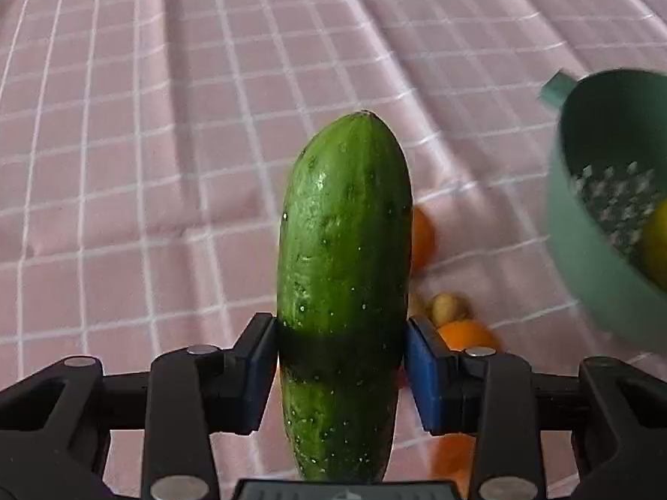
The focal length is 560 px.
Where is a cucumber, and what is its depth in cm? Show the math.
Pixel: (344, 249)
Endpoints: (276, 292), (407, 300)
Apparent size = sqrt((407 - 276)**2 + (300 - 292)**2) = 131 px
True size ~ 3.1 cm
Depth = focal length * true size / apparent size = 560 * 3.1 / 131 = 13.3 cm
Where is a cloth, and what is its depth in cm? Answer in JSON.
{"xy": [43, 143], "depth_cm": 35.2}
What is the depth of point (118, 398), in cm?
9.0
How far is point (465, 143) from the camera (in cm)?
38.5
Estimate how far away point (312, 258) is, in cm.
12.6
